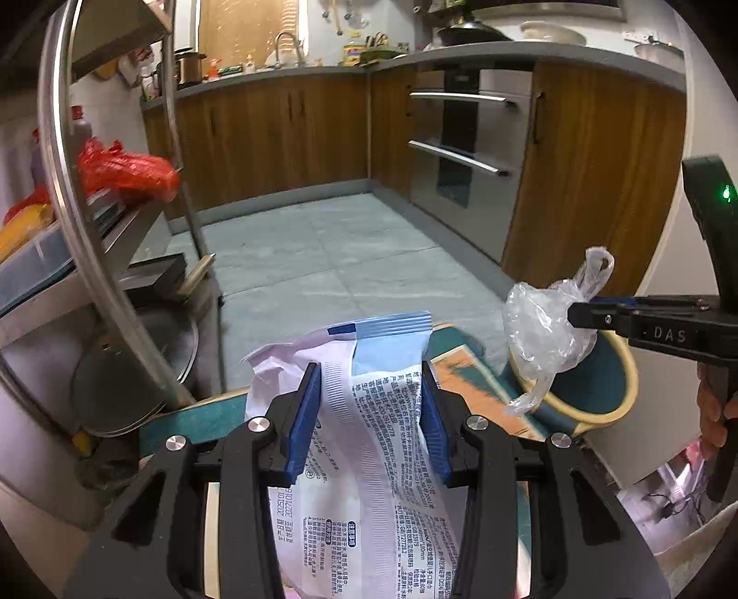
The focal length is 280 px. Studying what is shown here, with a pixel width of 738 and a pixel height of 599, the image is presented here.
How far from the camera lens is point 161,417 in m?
0.29

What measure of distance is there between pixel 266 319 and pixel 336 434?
0.74 meters

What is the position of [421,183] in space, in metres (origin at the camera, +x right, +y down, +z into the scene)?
(0.234, -0.504, 1.113)

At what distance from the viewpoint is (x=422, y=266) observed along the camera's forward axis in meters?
1.02

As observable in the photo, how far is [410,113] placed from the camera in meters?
1.00

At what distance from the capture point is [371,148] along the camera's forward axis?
1.45m

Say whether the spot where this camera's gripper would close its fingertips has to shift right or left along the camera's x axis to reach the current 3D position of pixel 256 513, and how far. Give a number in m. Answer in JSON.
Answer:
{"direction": "left", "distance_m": 0.023}

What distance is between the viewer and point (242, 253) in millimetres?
1118

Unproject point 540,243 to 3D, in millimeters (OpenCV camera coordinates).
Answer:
(465, -156, 642)

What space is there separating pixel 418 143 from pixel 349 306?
2.241 feet

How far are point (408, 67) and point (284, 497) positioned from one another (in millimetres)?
1340

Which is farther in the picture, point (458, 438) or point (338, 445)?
point (338, 445)

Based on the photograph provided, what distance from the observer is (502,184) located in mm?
707

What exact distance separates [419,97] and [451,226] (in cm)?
52.2

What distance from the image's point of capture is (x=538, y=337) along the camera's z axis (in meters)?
0.18

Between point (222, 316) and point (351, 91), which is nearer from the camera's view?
point (222, 316)

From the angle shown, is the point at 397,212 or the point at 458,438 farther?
the point at 397,212

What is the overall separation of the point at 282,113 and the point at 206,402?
55.72 inches

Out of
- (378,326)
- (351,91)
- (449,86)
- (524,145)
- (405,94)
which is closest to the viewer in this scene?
(378,326)

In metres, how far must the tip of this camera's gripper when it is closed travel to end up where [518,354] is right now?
0.13

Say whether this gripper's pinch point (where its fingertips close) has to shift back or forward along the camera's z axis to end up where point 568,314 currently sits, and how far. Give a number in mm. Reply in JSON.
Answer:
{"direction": "forward", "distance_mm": 38}

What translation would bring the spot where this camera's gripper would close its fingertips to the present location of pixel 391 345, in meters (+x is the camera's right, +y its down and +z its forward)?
(0.012, -0.015, 0.000)

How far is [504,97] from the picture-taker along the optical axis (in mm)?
561

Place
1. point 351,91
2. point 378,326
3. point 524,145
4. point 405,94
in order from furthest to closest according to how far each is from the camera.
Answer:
point 351,91, point 405,94, point 524,145, point 378,326

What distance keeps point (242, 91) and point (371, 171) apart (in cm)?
87.5

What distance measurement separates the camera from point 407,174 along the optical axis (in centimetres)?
119.2

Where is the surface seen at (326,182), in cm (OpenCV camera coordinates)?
(-22.6, -68.7, 152.2)
